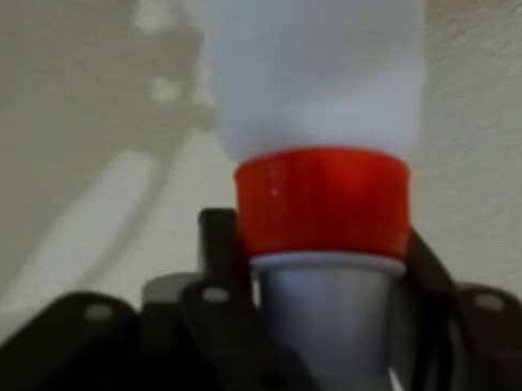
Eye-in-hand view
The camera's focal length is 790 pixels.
Input: narrower than 0.0083 m, the cap near (321, 193)? Reply YES or NO.
Output: NO
Input: What's the physical length of the cap near (321, 193), in m?
Output: 0.032
Input: What's the z-distance of the cap near (321, 193) from the camera, in m?
Output: 0.143
